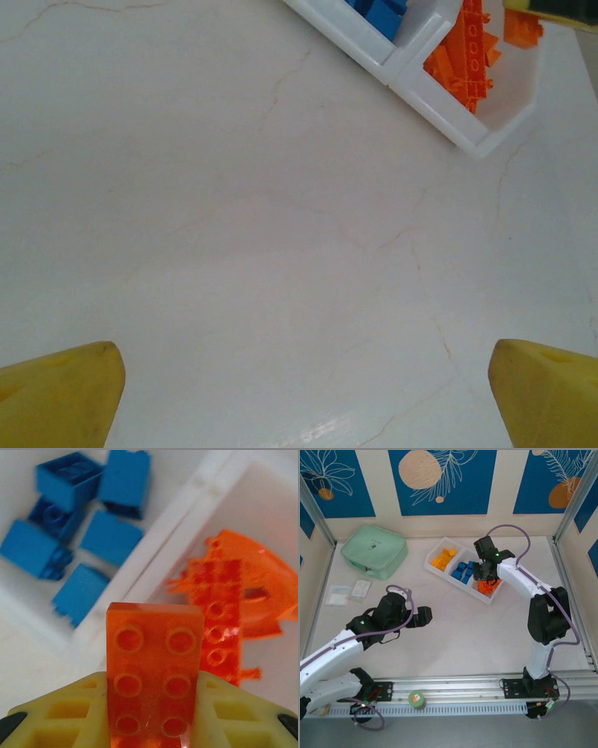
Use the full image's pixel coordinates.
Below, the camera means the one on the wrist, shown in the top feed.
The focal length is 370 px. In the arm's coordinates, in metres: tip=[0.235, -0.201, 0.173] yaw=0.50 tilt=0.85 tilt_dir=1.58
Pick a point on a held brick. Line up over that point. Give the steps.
Held brick: at (521, 28)
Where the gripper would land: (186, 340)
Error right in the picture ≈ 0.193 m
Error up in the picture ≈ 0.211 m
Picture right, in the arm's axes = (cos(yaw), sin(yaw)) = (cos(0.50), sin(0.50)) = (0.878, 0.479)
Picture up, in the arm's axes = (-sin(yaw), cos(yaw)) = (-0.479, 0.878)
Move = error right × picture right + error up × picture up = 0.193 × (0.878, 0.479) + 0.211 × (-0.479, 0.878) = (0.068, 0.278) m
New position = tip + move = (0.235, -0.201) + (0.068, 0.278) = (0.303, 0.077) m
Distance to move = √(0.068² + 0.278²) = 0.286 m
Already lined up (within 0.02 m)? 0.286 ≥ 0.02, so no
